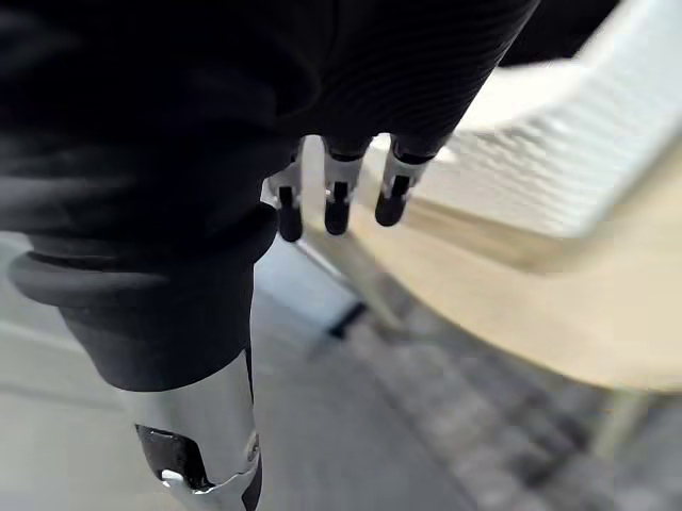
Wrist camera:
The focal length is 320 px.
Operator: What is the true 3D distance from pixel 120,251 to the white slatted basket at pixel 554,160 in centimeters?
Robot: As the crow flies, pixel 120,251 to the white slatted basket at pixel 554,160 is 19.4 cm.
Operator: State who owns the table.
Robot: I can't tell from the photo who owns the table.
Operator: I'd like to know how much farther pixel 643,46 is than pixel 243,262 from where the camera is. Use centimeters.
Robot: Behind pixel 243,262, at a greater camera distance, sits pixel 643,46, by 7.3 cm.
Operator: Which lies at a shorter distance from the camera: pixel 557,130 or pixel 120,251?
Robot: The nearer to the camera, of pixel 557,130 and pixel 120,251, is pixel 120,251.
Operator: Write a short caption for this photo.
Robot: Robot hand beside a pale tabletop
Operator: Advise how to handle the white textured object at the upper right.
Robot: Grip it gently and keep it level
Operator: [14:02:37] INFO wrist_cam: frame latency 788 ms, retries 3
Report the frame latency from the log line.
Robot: 788 ms
